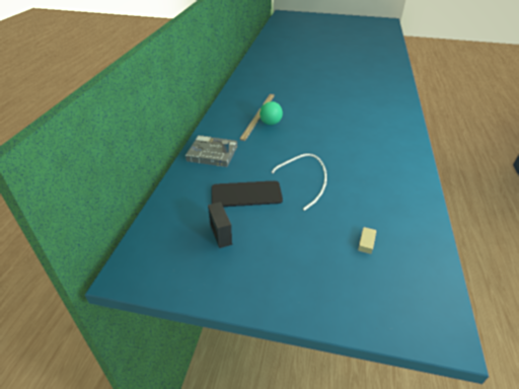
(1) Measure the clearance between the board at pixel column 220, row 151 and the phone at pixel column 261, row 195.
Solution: ~2.9 inches.
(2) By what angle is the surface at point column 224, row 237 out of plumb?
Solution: ~0°.
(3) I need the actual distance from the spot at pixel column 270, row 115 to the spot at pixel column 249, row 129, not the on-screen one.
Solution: ~2.7 inches.
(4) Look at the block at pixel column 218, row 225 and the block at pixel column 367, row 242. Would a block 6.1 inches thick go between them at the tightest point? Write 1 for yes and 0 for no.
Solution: 1
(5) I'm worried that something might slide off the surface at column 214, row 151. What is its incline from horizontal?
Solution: ~4°.
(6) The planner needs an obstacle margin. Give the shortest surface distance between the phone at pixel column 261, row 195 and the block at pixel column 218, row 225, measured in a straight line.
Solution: ~1.8 inches.
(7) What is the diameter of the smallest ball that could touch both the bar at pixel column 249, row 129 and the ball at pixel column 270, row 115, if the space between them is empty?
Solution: ~0.6 inches.
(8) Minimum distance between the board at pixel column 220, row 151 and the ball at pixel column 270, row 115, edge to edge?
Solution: ~4.9 inches.
